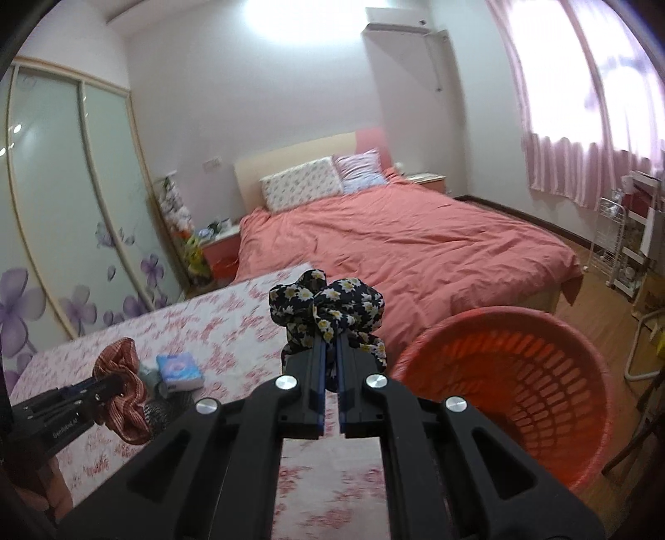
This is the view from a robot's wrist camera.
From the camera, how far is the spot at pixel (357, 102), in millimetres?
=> Approximately 2141 mm.
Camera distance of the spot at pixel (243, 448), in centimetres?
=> Approximately 4.8 cm.
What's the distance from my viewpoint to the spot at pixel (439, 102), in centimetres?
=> Approximately 228.1 cm.
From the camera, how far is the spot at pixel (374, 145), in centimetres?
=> Approximately 228.0 cm.
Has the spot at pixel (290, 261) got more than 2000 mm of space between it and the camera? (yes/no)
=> No.
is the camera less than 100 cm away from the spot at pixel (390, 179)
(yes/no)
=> No.
